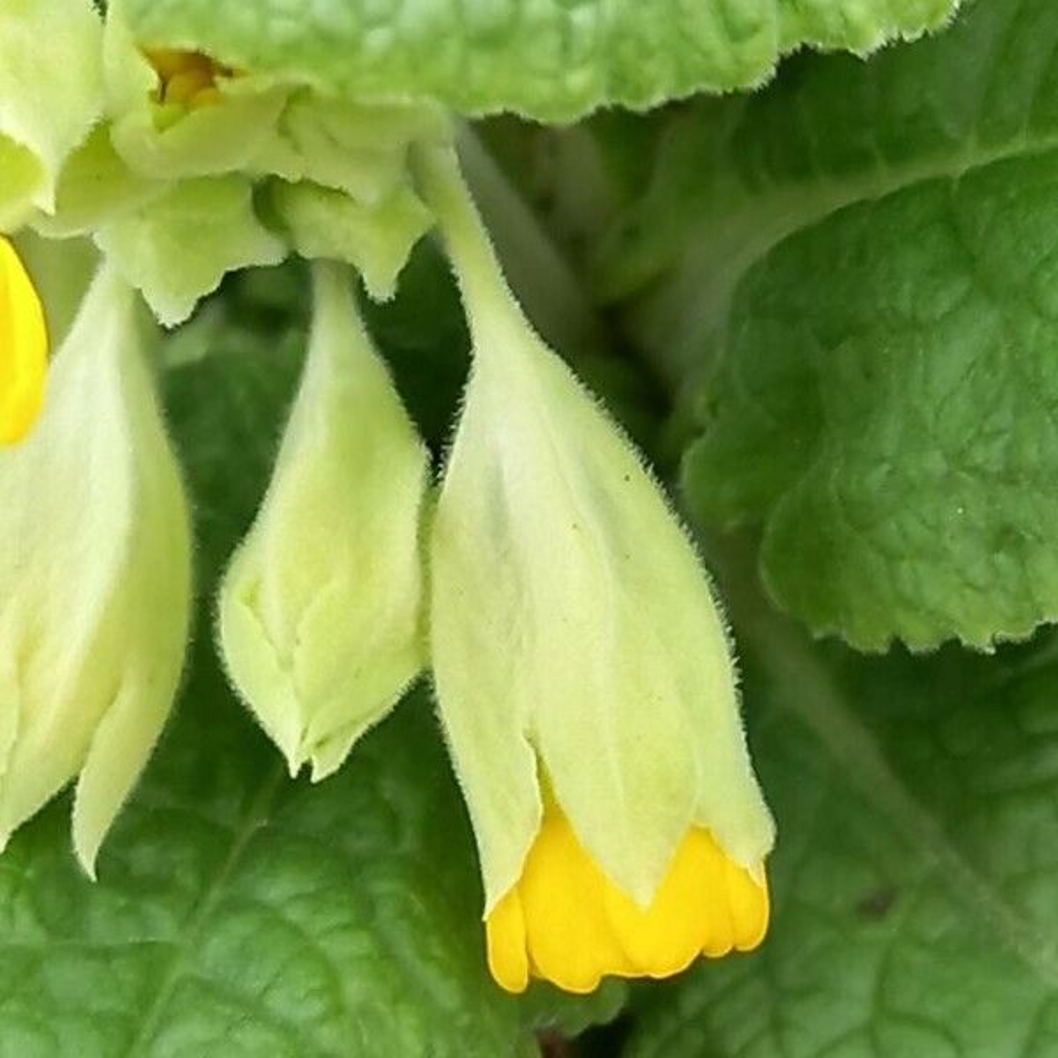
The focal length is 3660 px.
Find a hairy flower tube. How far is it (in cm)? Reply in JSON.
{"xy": [582, 672], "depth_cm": 9.3}
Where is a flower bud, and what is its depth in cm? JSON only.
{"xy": [330, 552], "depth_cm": 9.4}
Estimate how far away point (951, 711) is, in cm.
11.4
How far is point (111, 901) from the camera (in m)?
0.103
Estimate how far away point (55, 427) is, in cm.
9.9
